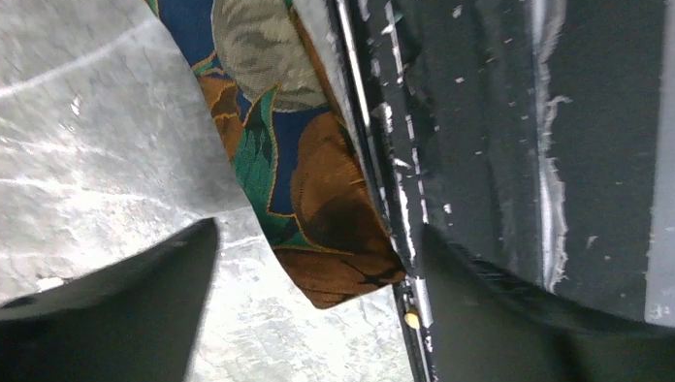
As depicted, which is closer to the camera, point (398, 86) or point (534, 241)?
point (398, 86)

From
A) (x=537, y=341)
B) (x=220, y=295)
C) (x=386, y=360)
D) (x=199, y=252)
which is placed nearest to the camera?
(x=537, y=341)

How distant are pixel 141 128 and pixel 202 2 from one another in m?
0.050

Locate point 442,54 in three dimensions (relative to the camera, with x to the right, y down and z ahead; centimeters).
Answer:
(3.9, -5.0, 15.2)

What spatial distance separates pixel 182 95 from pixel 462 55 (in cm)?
10.1

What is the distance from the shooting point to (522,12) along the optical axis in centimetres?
14.8

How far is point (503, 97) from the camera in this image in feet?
0.530

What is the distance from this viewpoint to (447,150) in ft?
0.550

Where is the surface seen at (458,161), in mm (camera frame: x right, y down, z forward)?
(49, -12, 171)

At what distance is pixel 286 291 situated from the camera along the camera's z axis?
183 mm

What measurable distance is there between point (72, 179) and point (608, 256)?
234mm

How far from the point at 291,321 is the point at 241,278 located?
0.032 meters

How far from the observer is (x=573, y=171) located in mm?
178

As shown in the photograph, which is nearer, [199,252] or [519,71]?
[199,252]

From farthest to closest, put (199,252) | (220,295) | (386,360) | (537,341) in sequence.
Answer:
(386,360), (220,295), (199,252), (537,341)

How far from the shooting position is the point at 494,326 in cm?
8.0

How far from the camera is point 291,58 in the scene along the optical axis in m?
0.125

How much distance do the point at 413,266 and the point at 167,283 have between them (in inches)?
4.50

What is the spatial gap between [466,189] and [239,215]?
0.094 m

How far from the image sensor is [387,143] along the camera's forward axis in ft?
0.534

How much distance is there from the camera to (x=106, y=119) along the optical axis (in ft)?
0.464

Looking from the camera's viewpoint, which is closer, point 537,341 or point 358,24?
point 537,341

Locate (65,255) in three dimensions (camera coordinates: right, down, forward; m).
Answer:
(-0.104, 0.025, 0.158)
